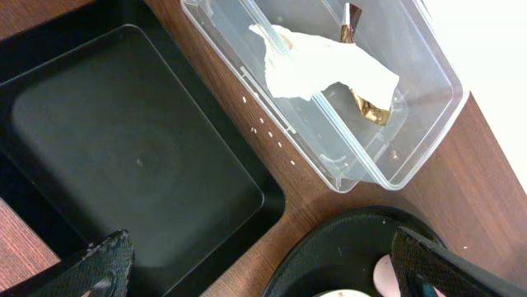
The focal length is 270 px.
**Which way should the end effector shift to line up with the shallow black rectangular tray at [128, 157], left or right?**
For the shallow black rectangular tray at [128, 157], it's left.

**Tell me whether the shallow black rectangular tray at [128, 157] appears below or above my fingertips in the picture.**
In the picture, the shallow black rectangular tray at [128, 157] is above the fingertips.

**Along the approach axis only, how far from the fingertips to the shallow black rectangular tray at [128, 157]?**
Close to 17.0cm.

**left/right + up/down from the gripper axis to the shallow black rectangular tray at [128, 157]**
In the gripper's own frame, pointing the fingers straight at the shallow black rectangular tray at [128, 157] calls for a shift of 13.8cm left and 5.5cm down.

